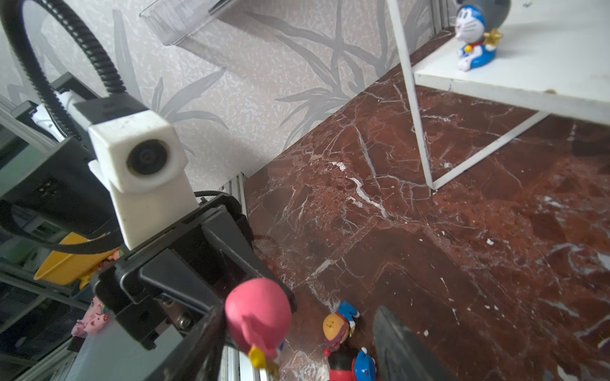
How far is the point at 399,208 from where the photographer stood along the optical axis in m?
0.31

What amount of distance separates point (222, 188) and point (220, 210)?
0.57 meters

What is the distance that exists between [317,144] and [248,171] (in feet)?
0.88

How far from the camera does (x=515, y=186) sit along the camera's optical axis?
25.1cm

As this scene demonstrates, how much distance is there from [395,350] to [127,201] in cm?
14.9

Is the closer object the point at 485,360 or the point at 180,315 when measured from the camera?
the point at 180,315

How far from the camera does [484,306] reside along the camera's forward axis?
0.658 ft

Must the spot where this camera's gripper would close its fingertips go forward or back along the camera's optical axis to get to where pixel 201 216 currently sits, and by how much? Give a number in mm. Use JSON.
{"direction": "forward", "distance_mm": 64}

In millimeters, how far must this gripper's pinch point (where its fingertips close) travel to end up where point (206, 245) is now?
87

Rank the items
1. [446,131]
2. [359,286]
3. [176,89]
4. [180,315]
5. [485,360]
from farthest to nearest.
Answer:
1. [176,89]
2. [446,131]
3. [359,286]
4. [485,360]
5. [180,315]

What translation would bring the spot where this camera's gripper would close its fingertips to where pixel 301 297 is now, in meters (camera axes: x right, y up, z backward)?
(0.007, -0.090, -0.211)

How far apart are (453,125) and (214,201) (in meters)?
0.39

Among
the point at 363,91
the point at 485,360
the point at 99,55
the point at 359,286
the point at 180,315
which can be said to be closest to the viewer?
the point at 99,55

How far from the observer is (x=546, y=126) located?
0.28m

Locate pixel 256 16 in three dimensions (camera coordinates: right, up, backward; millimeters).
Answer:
(-99, 402, -526)

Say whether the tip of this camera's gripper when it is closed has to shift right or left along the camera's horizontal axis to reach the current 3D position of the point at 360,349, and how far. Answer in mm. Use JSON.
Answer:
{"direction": "right", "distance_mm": 69}

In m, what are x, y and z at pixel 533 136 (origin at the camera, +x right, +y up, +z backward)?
(0.305, 0.067, -0.277)

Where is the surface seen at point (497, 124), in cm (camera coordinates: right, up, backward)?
(29.6, 9.3, -31.6)

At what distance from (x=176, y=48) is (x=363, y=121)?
478 mm

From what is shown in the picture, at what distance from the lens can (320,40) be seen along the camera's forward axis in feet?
1.92

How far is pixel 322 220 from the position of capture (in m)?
0.38

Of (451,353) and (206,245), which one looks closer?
(206,245)

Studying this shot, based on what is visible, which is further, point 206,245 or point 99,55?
point 206,245

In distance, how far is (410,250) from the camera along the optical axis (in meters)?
0.27

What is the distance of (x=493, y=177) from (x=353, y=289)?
221 mm

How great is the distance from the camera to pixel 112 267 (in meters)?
0.13

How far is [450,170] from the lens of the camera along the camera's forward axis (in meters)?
0.31
